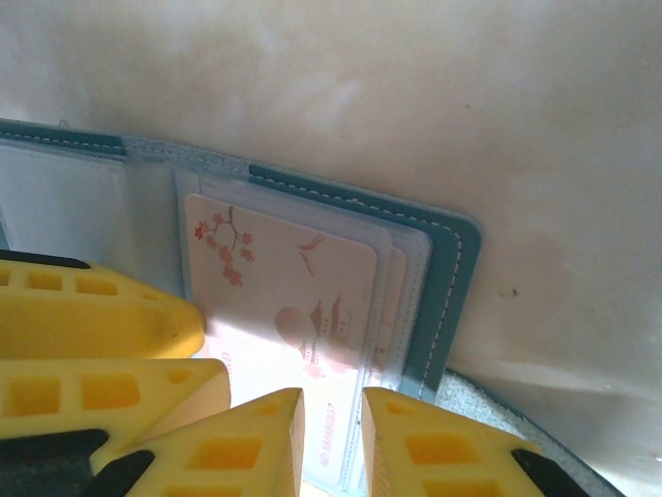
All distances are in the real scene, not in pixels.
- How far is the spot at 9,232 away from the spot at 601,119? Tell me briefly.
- I get 6.3 inches.
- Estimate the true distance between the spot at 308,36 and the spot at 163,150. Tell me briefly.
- I'd say 2.0 inches.
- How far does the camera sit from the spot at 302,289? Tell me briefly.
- The spot at 302,289 sits about 4.0 inches away.
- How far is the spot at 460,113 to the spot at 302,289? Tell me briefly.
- Roughly 2.1 inches in a straight line.
